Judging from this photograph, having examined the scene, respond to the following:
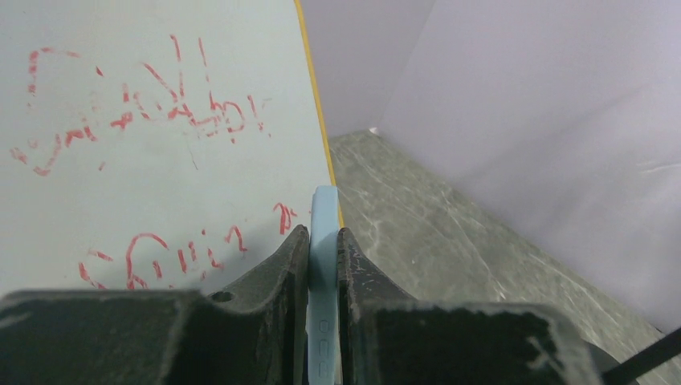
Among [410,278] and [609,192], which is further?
[609,192]

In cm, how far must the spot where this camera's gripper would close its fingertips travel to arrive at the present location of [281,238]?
17.8

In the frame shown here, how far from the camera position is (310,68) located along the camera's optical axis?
35.4 centimetres

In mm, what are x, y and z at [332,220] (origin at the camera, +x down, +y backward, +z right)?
(12, -154, -3)

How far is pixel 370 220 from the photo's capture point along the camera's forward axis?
49.6 centimetres

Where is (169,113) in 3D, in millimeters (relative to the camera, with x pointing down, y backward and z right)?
(-56, -238, -117)

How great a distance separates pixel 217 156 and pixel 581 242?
646 mm

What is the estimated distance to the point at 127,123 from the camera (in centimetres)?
21.6

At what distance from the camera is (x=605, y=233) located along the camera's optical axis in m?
0.59

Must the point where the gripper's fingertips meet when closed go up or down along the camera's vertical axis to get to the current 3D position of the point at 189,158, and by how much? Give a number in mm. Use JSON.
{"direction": "up", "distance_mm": 44}

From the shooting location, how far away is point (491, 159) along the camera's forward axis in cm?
67.2

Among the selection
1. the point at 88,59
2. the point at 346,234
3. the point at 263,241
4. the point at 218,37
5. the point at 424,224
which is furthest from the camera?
the point at 424,224

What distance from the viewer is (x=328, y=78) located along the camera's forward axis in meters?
0.56

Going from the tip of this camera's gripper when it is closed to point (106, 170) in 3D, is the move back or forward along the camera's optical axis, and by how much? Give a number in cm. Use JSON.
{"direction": "forward", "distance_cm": 5.7}

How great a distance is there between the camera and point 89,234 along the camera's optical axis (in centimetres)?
19.9

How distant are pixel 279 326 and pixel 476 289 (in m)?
0.45

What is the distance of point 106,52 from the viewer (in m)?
0.21

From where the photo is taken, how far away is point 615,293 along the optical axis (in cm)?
60.7

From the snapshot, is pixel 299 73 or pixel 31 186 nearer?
pixel 31 186

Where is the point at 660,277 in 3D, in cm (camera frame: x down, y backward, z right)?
(13.7, -56.4, 52.7)

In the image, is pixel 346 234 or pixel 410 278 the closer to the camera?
pixel 346 234

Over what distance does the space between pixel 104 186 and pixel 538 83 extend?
644 mm

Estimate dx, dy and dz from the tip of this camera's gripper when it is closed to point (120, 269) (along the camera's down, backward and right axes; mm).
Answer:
(29, -63, -129)

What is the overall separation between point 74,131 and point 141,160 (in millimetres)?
39

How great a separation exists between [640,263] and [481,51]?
453 mm

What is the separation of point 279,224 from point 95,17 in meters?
0.20

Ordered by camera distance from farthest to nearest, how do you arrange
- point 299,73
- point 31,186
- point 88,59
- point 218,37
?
point 299,73 > point 218,37 > point 88,59 > point 31,186
